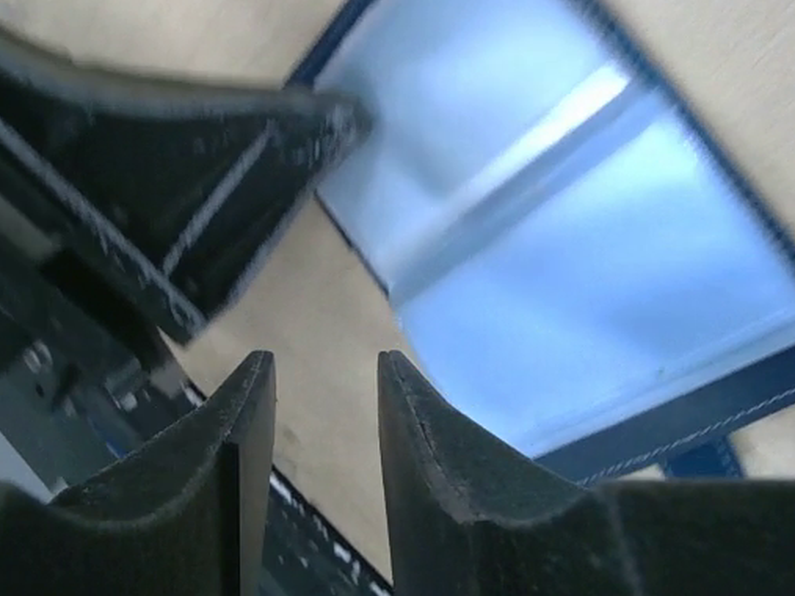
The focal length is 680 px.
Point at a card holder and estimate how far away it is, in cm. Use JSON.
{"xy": [621, 314], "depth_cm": 18.0}
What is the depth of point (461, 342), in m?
0.21
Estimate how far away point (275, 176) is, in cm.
19.0
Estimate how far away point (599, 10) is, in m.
0.17
